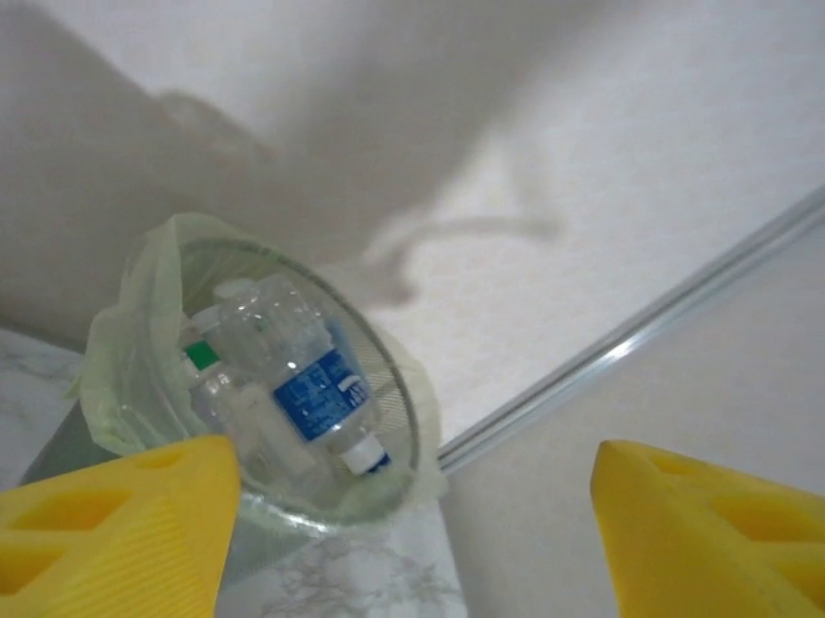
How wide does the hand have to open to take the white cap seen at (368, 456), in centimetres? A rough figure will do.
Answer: roughly 3 centimetres
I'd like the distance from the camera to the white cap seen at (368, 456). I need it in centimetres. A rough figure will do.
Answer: roughly 38 centimetres
